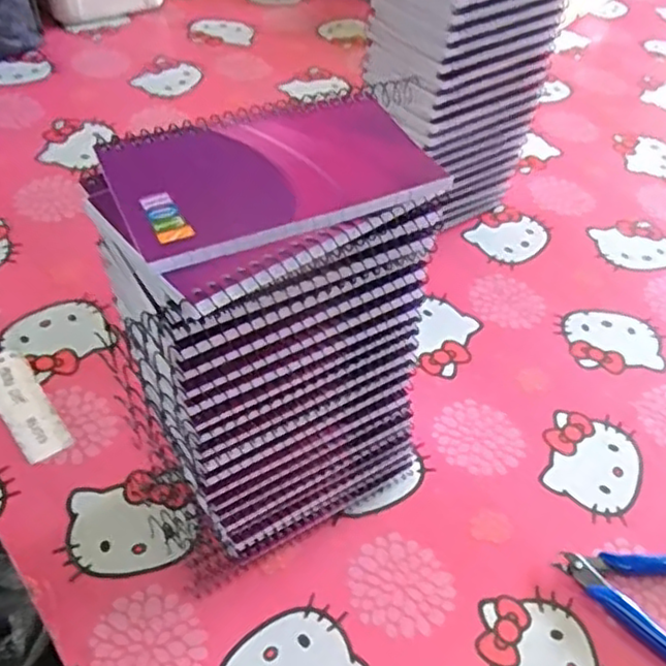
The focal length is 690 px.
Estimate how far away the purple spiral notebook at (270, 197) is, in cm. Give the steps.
Endpoints: (106, 218), (404, 134)
Actual size ≈ 13.1 cm
Apparent size = √((404 - 106)² + (218 - 134)²) = 310 px
Distance = focal length · actual size / apparent size = 690 · 13.1 / 310 = 29.2 cm
